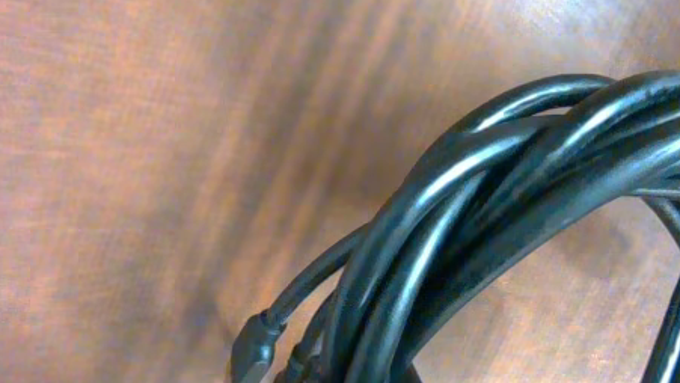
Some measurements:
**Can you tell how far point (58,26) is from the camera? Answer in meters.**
Depth: 0.143 m.

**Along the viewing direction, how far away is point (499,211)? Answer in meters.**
I'd estimate 0.076 m.

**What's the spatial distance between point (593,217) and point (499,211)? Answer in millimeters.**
Approximately 101 mm.

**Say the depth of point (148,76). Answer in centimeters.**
Roughly 14.6 cm.

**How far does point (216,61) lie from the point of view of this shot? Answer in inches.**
It's roughly 5.7 in from the lens.

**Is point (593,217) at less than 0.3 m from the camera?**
Yes.

